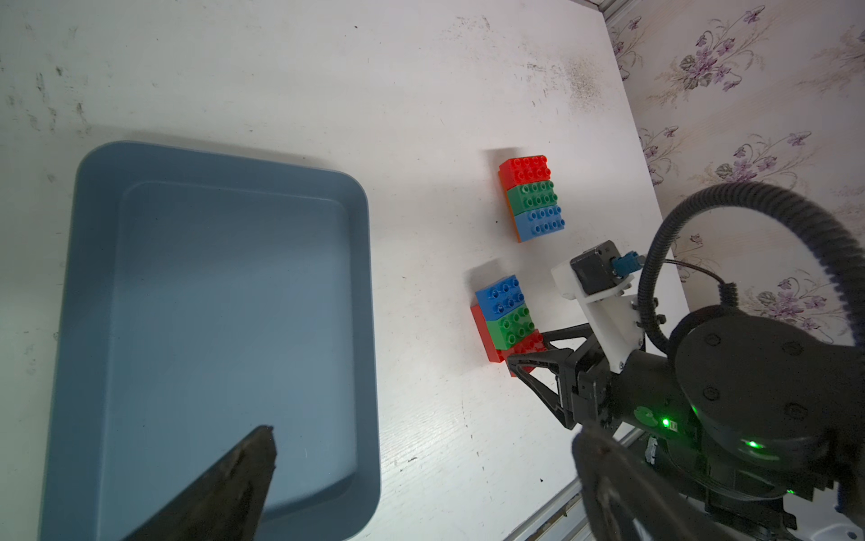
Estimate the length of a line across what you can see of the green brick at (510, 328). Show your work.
Real size ≈ 4.9 cm
Edges: (491, 338), (530, 319)
Size in pixels = sqrt((530 - 491)^2 + (338 - 319)^2) = 43 px
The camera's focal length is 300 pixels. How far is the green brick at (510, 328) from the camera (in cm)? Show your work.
Distance from the camera = focal length * real size / size in pixels = 300 * 4.9 / 43 = 34.2 cm
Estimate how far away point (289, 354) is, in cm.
25.9
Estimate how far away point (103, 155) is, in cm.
19.7
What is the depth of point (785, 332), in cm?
15.9
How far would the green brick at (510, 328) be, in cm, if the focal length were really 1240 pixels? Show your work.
Distance from the camera = focal length * real size / size in pixels = 1240 * 4.9 / 43 = 141.3 cm
